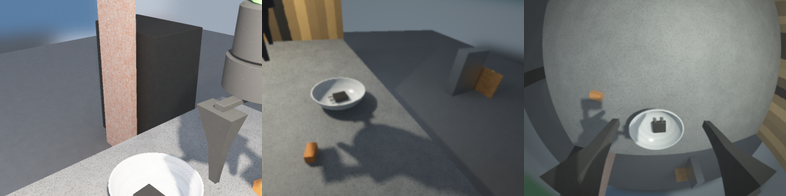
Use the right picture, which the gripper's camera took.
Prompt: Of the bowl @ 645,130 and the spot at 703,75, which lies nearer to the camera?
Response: The spot at 703,75 is nearer the lens.

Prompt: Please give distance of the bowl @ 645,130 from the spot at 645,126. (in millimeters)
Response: It comes to 18 millimeters.

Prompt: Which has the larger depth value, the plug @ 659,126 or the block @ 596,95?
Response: The plug sits farther back.

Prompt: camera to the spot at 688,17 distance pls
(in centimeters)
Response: Estimated at 20 centimeters.

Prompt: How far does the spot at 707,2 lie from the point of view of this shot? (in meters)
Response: The camera is 0.18 meters from the spot at 707,2.

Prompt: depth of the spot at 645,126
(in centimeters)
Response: Somewhere near 33 centimeters.

